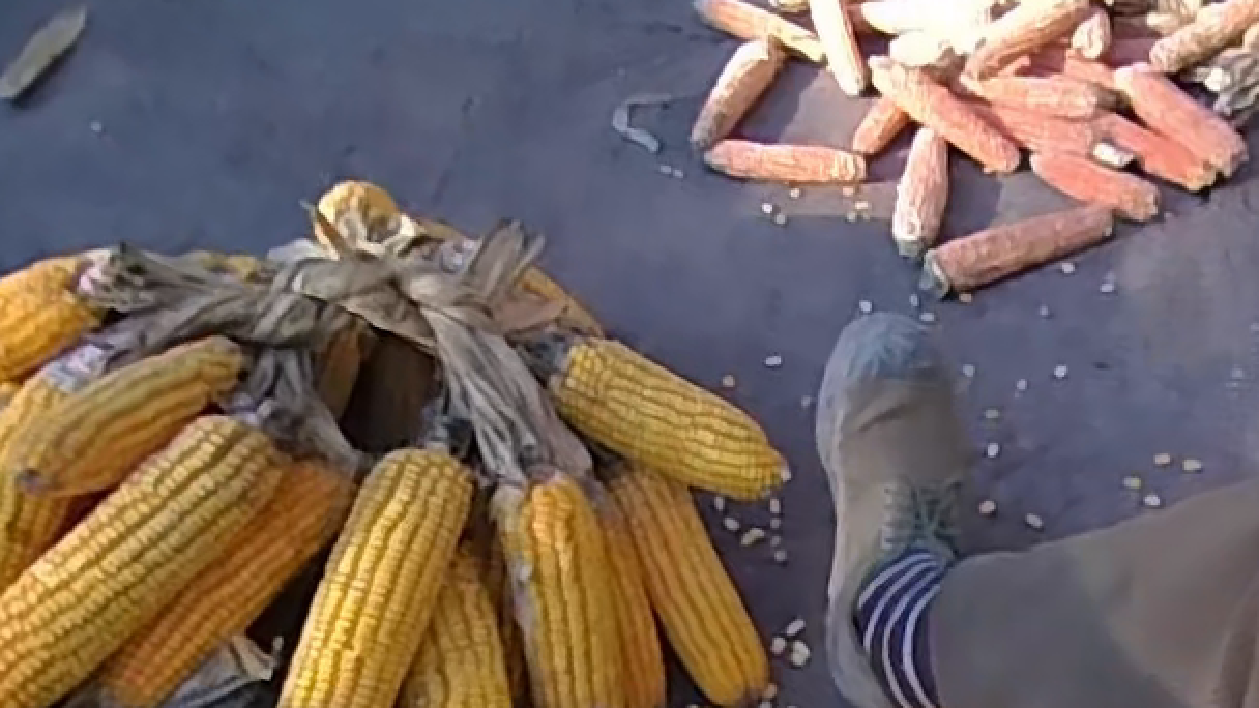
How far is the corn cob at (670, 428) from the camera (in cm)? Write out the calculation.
Edge pixels: (561, 362), (785, 482)
Real size: about 15.8 cm
Size in pixels = sqrt((785 - 561)^2 + (482 - 362)^2) = 254 px
Focal length: about 1290 px
Depth = focal length * real size / size in pixels = 1290 * 15.8 / 254 = 80.2 cm
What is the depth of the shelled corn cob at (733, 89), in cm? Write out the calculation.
Edge pixels: (773, 40), (695, 149)
Real size: about 14.5 cm
Size in pixels = sqrt((773 - 695)^2 + (149 - 40)^2) = 134 px
Depth = focal length * real size / size in pixels = 1290 * 14.5 / 134 = 139.6 cm
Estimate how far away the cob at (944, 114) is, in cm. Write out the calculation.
Edge pixels: (869, 62), (1019, 165)
Real size: about 18.3 cm
Size in pixels = sqrt((1019 - 869)^2 + (165 - 62)^2) = 182 px
Depth = focal length * real size / size in pixels = 1290 * 18.3 / 182 = 129.7 cm
